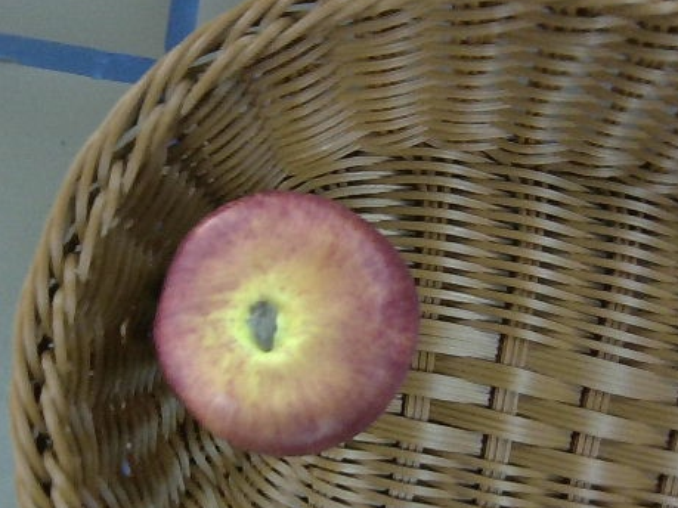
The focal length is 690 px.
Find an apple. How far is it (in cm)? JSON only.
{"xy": [285, 324], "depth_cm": 16.9}
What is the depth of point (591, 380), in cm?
23.1
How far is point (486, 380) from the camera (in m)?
0.230
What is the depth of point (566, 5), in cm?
17.7
